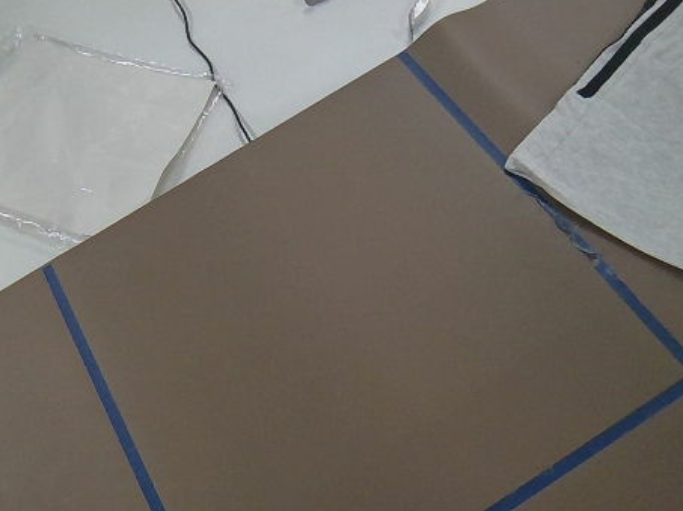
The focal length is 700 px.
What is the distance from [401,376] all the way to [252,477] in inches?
5.60

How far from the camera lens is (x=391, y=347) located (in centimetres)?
57.1

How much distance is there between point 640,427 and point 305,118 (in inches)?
15.86

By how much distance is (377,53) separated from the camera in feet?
2.798

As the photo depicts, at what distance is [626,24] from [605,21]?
1.9cm

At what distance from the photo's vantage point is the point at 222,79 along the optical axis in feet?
2.847

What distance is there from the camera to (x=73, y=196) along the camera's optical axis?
80.6 centimetres

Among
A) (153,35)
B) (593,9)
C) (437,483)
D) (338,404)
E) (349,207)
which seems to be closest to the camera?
(437,483)

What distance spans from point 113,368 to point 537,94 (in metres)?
0.456

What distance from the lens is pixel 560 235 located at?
1.956 feet

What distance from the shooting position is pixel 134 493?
54.4cm

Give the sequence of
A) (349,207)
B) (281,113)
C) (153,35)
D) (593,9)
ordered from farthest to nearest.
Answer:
(153,35) → (281,113) → (593,9) → (349,207)

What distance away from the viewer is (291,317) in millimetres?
596

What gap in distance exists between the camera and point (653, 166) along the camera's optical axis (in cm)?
61.4

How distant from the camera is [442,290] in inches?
23.15

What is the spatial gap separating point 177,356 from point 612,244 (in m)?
0.376

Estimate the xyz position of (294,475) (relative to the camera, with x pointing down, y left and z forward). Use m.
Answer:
(0.171, 0.036, 0.534)

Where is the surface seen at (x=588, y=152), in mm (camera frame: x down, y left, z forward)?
(-89, -215, 626)

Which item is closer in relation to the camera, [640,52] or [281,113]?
[640,52]

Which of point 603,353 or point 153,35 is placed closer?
point 603,353

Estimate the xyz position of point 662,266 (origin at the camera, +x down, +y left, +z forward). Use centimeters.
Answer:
(0.9, -25.7, 57.2)

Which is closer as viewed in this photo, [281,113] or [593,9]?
[593,9]

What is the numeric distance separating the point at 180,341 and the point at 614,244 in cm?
37.3
